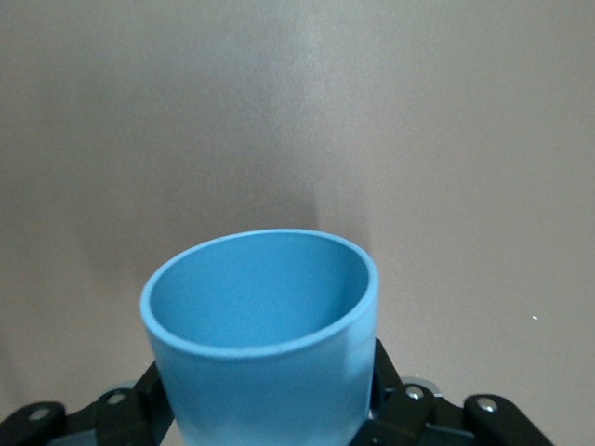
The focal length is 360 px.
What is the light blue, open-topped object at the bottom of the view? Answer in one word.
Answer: Cup
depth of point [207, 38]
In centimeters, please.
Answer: 18.8
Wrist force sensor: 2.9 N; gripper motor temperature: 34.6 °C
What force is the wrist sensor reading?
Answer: 2.9 N
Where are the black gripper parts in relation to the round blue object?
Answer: The black gripper parts are on either side of the blue cup.
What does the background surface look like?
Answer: A plain, smooth greyish surface
